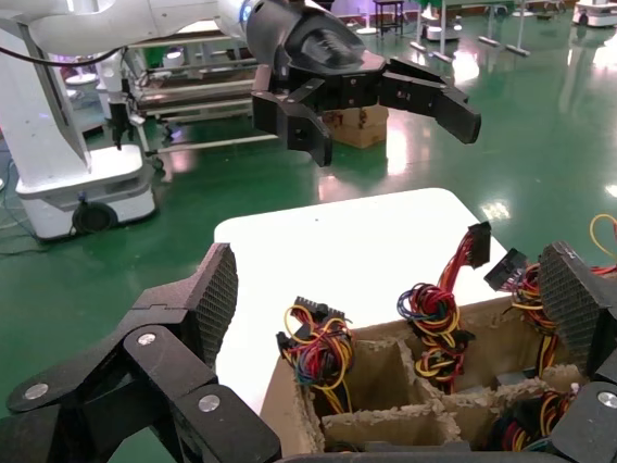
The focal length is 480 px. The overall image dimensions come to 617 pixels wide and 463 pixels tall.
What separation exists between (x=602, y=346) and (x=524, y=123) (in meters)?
3.12

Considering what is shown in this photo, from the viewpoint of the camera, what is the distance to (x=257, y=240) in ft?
3.25

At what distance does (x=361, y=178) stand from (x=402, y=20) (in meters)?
3.39

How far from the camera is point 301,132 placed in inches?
11.99

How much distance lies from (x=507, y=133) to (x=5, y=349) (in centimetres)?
264.1

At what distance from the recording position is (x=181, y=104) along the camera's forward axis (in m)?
2.85

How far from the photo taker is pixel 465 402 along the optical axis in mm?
352

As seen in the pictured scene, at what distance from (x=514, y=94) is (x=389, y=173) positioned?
1.54 meters

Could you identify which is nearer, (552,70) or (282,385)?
(282,385)

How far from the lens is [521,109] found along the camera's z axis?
3.06 meters

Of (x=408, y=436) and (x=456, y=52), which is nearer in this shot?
(x=408, y=436)

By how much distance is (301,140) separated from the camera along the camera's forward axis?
30.7 cm

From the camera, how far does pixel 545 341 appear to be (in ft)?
1.36

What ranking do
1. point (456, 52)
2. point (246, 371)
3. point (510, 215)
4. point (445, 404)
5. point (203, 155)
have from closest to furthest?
point (445, 404)
point (246, 371)
point (510, 215)
point (203, 155)
point (456, 52)

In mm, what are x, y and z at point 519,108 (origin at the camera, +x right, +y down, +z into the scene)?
(1440, -842, 3093)

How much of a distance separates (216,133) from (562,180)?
209.4cm

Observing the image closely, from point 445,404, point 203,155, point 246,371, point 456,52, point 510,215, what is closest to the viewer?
point 445,404

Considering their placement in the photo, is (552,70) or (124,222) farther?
(552,70)

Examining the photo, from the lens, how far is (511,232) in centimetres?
193.4

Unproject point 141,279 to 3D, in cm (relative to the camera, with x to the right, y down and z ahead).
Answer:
(-63.4, 18.5, 188.7)

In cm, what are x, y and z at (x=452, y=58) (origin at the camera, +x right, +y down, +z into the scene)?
(132.0, -158.9, 421.8)

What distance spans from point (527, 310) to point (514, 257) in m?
0.09

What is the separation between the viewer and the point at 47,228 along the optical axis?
2131 millimetres
